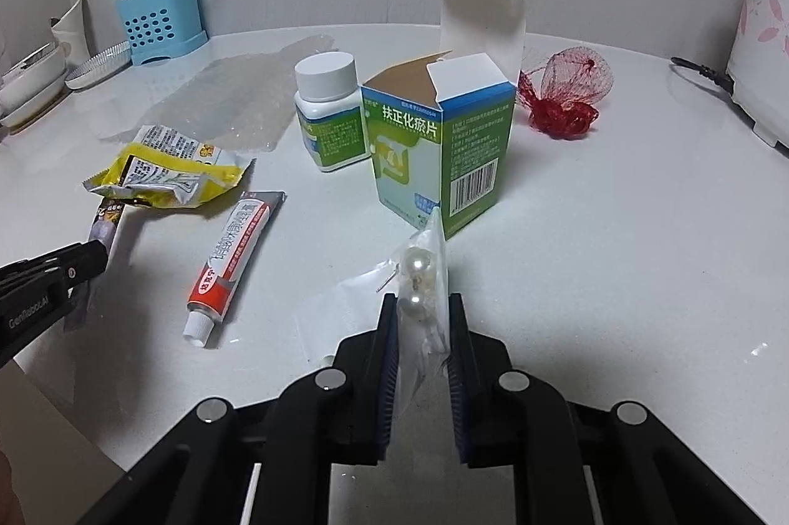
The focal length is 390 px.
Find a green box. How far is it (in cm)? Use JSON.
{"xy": [438, 117], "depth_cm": 14.8}
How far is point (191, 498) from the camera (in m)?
0.039
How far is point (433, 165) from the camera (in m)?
0.165
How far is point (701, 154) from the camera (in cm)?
25.8
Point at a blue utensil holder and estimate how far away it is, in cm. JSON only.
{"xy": [161, 22], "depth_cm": 44.4}
